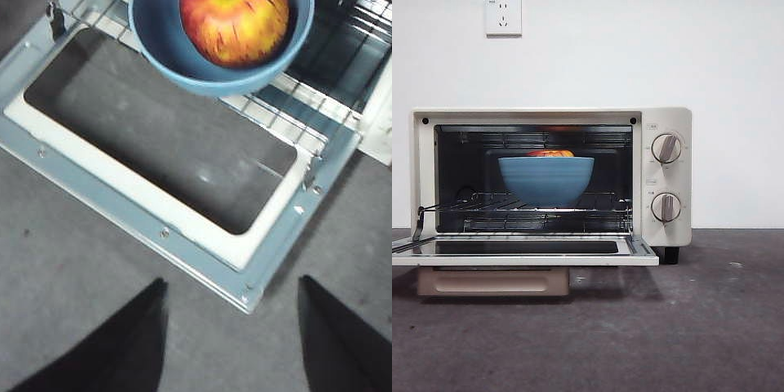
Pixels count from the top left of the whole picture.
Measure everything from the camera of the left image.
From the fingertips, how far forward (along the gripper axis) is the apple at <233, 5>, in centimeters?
21.3 cm or so.
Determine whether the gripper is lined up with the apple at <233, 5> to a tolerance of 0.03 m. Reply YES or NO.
NO.
